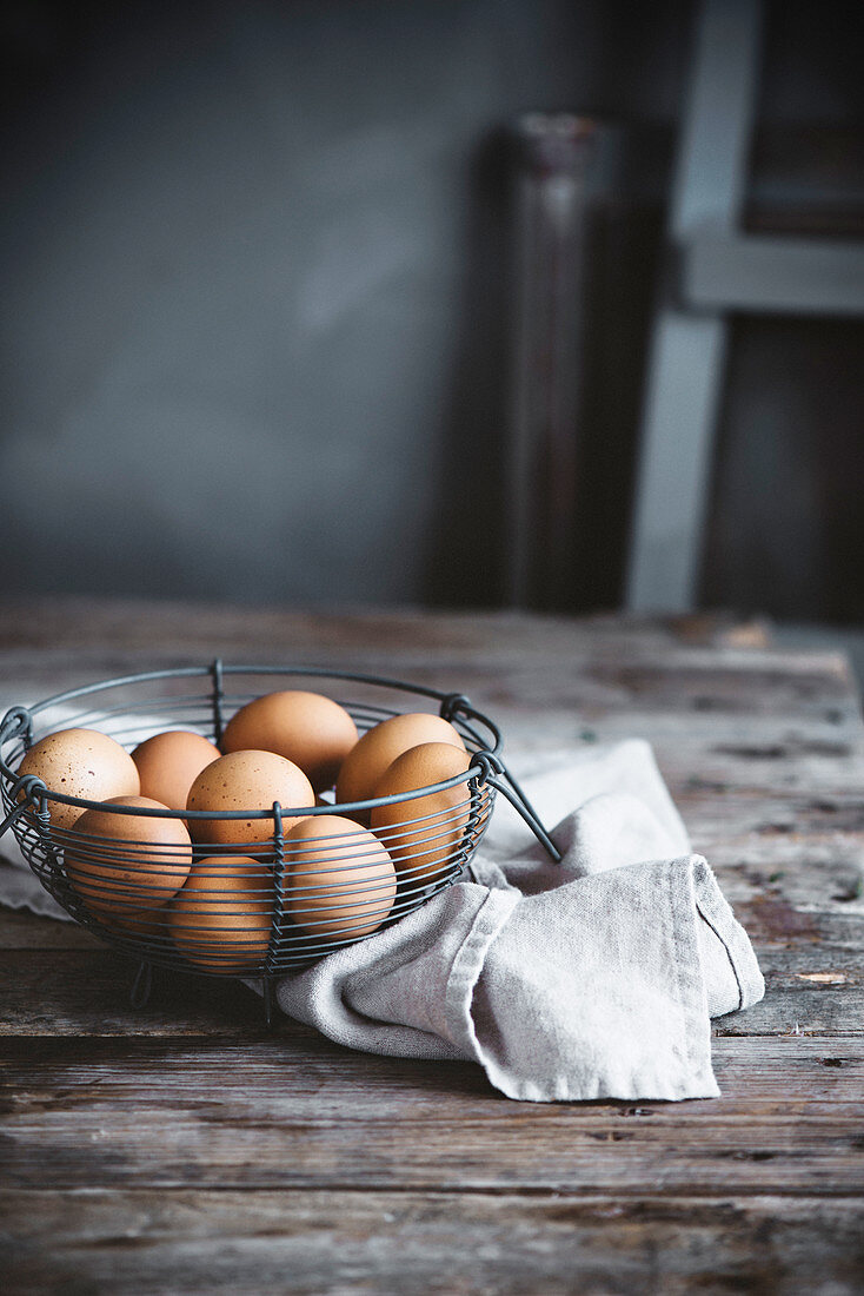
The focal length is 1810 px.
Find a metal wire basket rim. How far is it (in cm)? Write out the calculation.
Position in the image: (260, 814)
Endpoints: (12, 779), (466, 802)
Size in the image = sqrt((466 - 12)**2 + (802 - 779)**2) = 455 px
Real size ~ 16.5 cm
Distance = focal length * real size / size in the image = 1810 * 16.5 / 455 = 65.6 cm
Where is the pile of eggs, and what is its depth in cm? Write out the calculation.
Position in the image: (236, 850)
Endpoints: (57, 841), (469, 806)
Size in the image = sqrt((469 - 57)**2 + (841 - 806)**2) = 413 px
Real size ~ 15.9 cm
Distance = focal length * real size / size in the image = 1810 * 15.9 / 413 = 69.7 cm
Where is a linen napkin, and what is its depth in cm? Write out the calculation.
Position in the image: (556, 950)
Endpoints: (287, 1012), (723, 899)
Size in the image = sqrt((723 - 287)**2 + (1012 - 899)**2) = 450 px
Real size ~ 17.2 cm
Distance = focal length * real size / size in the image = 1810 * 17.2 / 450 = 69.2 cm
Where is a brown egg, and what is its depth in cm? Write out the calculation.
Position in the image: (429, 808)
Endpoints: (410, 884), (434, 742)
Size in the image = sqrt((434 - 410)**2 + (884 - 742)**2) = 144 px
Real size ~ 5.6 cm
Distance = focal length * real size / size in the image = 1810 * 5.6 / 144 = 70.4 cm
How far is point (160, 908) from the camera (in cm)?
66.8
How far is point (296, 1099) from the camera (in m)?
0.658
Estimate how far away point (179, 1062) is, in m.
0.678
